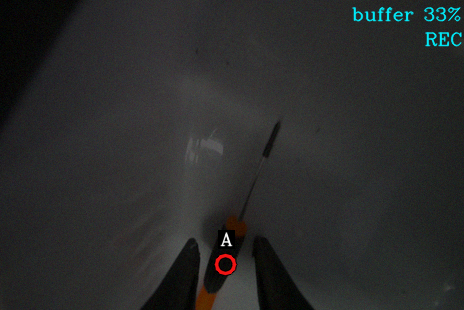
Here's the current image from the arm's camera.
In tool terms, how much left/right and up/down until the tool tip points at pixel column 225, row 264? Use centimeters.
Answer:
left 0.1, down 0.7
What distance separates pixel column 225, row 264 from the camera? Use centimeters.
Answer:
9.6
